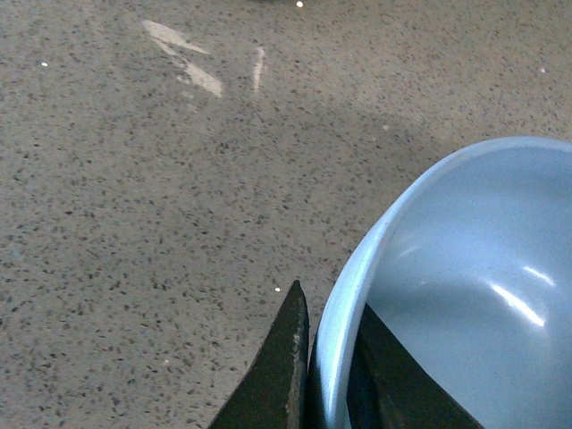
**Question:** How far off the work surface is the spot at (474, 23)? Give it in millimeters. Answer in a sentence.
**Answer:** Its height is 0 mm.

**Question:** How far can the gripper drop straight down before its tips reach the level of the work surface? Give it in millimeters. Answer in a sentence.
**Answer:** I'd estimate 70 mm.

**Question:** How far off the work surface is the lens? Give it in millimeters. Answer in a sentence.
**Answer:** It's 172 mm up.

